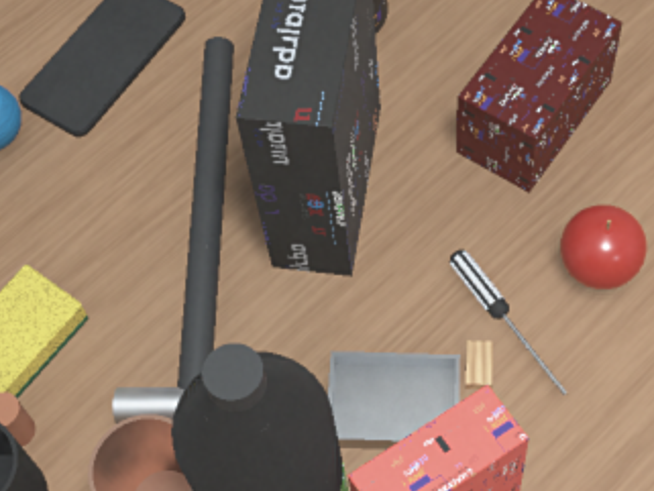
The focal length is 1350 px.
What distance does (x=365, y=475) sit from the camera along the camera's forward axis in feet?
2.434

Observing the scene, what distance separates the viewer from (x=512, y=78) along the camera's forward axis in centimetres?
100.0

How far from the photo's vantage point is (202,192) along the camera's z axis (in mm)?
1038

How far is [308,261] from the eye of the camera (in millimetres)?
1012

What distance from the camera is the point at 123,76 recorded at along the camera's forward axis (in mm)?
1115

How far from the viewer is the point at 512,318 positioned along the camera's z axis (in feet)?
3.274

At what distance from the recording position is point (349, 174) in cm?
94.2

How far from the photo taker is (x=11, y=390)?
0.981m

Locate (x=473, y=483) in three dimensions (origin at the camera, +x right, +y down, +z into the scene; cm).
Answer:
(8.2, 13.3, 75.3)

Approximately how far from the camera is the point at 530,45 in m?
1.012
